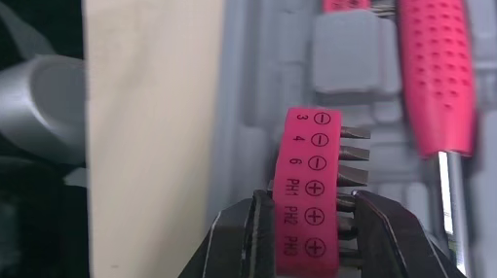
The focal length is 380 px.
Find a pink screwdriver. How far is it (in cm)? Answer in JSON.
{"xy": [437, 63], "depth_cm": 11.0}
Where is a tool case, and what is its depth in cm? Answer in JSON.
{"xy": [277, 66], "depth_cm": 13.0}
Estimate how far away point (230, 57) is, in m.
0.128
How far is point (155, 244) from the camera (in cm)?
12.6
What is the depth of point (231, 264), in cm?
6.5
